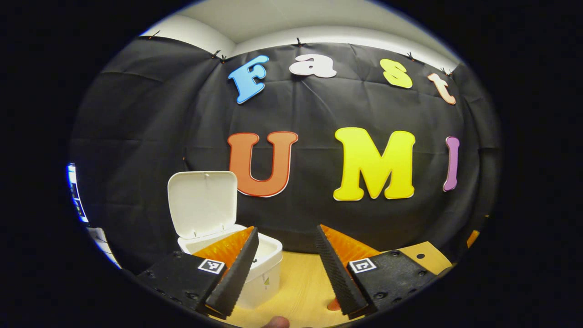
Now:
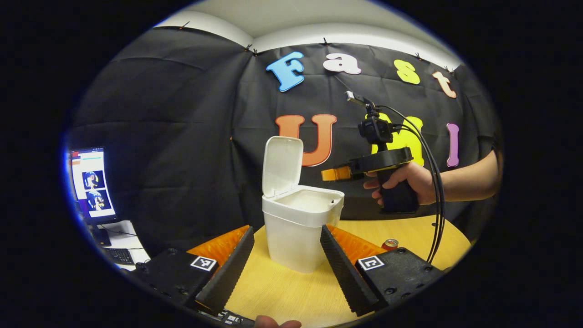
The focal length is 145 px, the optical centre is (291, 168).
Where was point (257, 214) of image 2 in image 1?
hidden
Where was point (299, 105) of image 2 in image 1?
[256, 119]
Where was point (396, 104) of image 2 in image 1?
[380, 113]
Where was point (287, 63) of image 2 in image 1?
[250, 69]
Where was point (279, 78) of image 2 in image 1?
[238, 87]
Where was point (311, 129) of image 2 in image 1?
[266, 151]
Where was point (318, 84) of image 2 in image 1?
[280, 93]
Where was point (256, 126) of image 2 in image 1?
[207, 146]
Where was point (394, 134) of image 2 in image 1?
[375, 155]
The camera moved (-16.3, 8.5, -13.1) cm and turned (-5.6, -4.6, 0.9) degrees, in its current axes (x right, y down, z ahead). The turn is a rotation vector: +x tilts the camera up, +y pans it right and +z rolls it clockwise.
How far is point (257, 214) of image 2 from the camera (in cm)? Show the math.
Same point in image 1: hidden, so can't triangulate
Estimated depth ≈ 81.5 cm
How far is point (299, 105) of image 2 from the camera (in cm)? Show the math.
Same point in image 1: (256, 119)
Lens distortion: too large to triangulate
Estimated depth ≈ 72.0 cm
